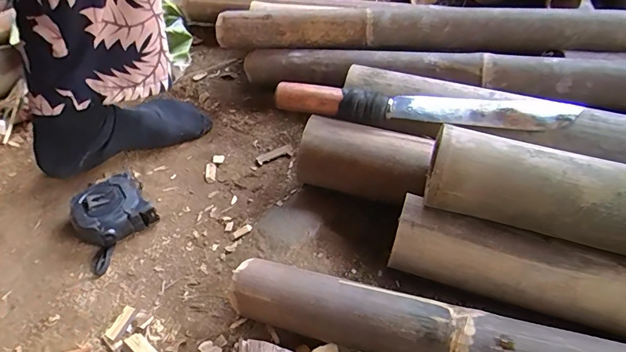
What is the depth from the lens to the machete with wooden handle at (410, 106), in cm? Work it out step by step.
Edges: (274, 98), (575, 120)
Real size parallel to the image plane: about 35.8 cm
Size in pixels = sqrt((575 - 274)^2 + (120 - 98)^2) = 302 px
Focal length: about 400 px
Distance = focal length * real size / size in pixels = 400 * 35.8 / 302 = 47.4 cm
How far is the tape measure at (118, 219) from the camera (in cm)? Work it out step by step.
Edges: (72, 198), (109, 266)
Real size parallel to the image plane: about 9.3 cm
Size in pixels = sqrt((109 - 72)^2 + (266 - 198)^2) = 77 px
Distance = focal length * real size / size in pixels = 400 * 9.3 / 77 = 48.3 cm
